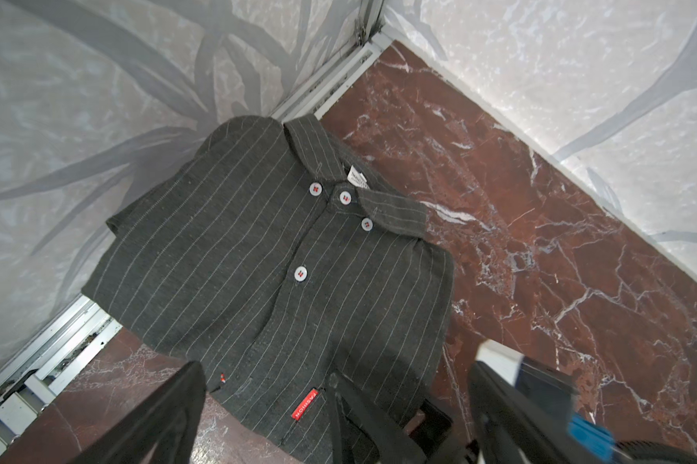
Query: How far does the cloth at pixel (219, 238) sit to either side of the jaws? Measure in centimeters.
Result: 8.7 centimetres left
Query: How far does the arm still need to advance before the fingertips are even with the cloth at pixel (219, 238)? Measure in centimeters.
Result: 11.5 centimetres
